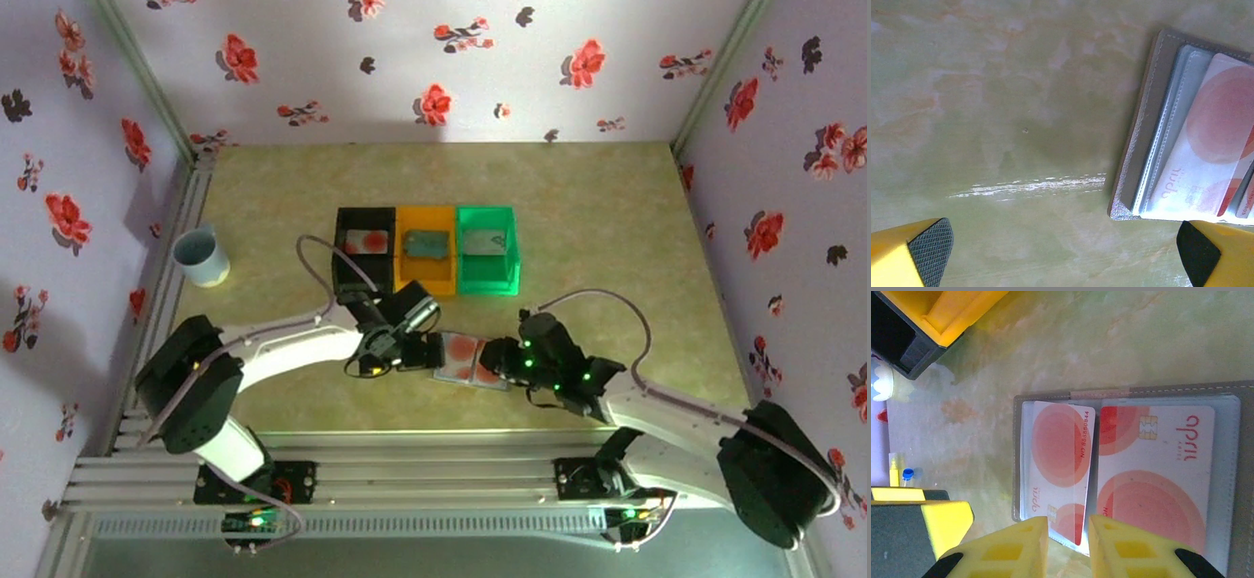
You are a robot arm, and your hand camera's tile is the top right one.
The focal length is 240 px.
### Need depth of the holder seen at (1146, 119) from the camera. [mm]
approximately 122 mm

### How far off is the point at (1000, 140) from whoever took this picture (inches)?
approximately 4.6 in

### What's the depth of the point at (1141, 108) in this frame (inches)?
approximately 4.7 in

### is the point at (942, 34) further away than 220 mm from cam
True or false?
false

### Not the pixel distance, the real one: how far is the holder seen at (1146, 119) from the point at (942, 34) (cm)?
approximately 10.4 cm

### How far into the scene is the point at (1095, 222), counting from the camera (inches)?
approximately 5.6 in

